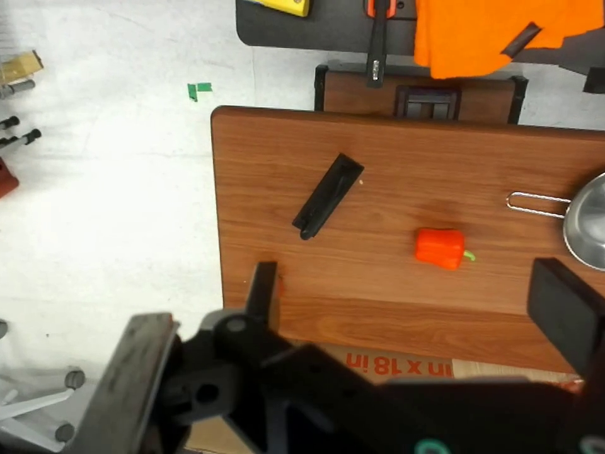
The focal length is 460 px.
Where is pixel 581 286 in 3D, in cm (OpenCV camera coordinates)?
(8.2, 1.7, 13.2)

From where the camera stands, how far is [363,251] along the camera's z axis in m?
0.613

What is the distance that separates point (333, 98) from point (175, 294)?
919mm

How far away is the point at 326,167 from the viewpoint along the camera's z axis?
22.33 inches

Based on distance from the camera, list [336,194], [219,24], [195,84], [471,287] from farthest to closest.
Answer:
1. [195,84]
2. [219,24]
3. [471,287]
4. [336,194]

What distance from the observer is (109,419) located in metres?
0.085

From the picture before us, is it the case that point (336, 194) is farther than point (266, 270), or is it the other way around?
point (336, 194)

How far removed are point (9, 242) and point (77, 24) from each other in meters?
0.863

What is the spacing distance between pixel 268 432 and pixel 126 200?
5.065 feet

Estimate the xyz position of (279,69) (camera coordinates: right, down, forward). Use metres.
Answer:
(-0.061, -0.425, 1.247)

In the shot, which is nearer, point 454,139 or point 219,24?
point 454,139

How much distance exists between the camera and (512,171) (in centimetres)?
52.9

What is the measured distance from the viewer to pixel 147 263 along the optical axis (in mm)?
1643

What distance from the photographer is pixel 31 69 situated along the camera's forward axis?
4.450 feet

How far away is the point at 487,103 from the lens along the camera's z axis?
1.127 metres

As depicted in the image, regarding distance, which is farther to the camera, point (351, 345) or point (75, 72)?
point (75, 72)

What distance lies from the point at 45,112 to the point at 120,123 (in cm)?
23.7

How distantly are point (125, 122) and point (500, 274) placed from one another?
1.181m

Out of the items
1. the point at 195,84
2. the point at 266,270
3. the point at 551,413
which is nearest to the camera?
the point at 551,413

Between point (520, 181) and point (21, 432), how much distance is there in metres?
2.189

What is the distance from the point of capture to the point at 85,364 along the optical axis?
6.457 feet

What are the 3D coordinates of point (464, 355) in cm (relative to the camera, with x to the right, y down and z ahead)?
(23.7, 18.7, 66.5)

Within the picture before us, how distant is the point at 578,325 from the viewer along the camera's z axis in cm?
13.0
